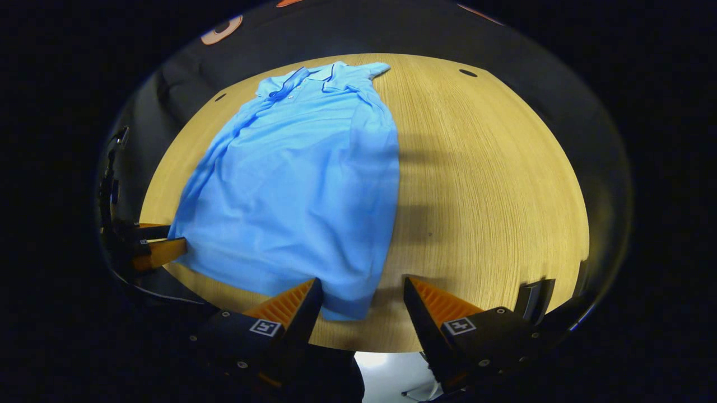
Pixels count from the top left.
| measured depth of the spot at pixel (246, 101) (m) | 0.299 |
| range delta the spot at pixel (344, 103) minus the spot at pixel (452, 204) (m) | 0.070 |
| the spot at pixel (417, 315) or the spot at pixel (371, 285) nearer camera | spot at pixel (417, 315) |
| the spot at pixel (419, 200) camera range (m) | 0.159 |
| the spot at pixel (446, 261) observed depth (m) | 0.135 |
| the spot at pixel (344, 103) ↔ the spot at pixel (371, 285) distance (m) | 0.263 |
